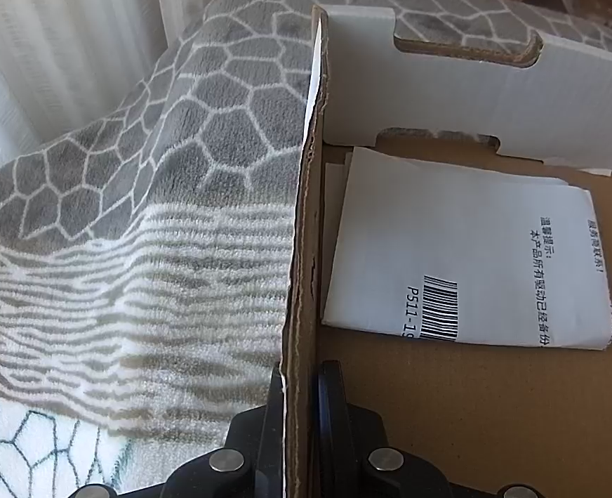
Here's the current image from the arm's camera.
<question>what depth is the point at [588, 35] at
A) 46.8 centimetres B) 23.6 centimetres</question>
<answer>B) 23.6 centimetres</answer>
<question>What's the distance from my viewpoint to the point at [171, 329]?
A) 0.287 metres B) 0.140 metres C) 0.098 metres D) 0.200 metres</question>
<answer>B) 0.140 metres</answer>
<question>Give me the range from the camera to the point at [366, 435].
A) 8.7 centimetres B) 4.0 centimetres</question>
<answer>A) 8.7 centimetres</answer>
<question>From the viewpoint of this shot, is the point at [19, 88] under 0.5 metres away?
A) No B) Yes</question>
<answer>B) Yes</answer>
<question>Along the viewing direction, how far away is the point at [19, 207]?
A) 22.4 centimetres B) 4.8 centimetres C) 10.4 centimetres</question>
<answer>A) 22.4 centimetres</answer>
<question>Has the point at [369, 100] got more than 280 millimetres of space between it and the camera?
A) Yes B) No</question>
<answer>B) No</answer>
